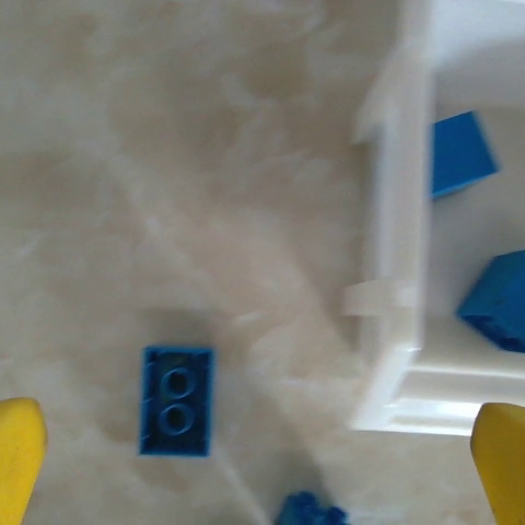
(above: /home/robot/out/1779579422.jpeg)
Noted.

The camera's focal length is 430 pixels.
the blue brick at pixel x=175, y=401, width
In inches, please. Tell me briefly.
About 1.2 in across.

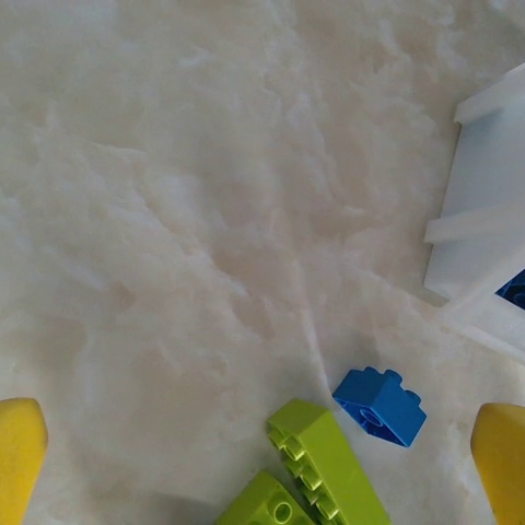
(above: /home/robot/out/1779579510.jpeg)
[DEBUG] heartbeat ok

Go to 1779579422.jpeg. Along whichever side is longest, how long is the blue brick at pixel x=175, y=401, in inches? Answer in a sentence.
That's around 1.9 in.

